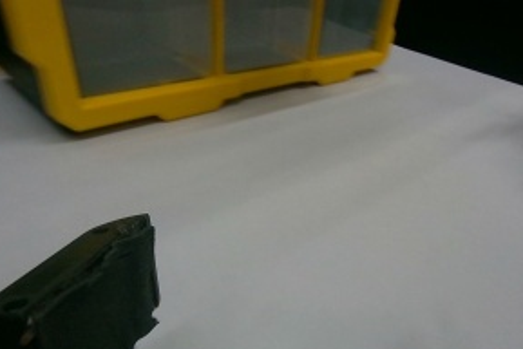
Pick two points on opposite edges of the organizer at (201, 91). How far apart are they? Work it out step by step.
Real span ≈ 38.2 cm
Edge pixels: (2, 66), (379, 66)
Span in pixels = 379 − 2 = 377 px
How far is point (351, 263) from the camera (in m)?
0.21
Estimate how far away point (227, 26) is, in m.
0.33
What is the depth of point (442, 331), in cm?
18.4
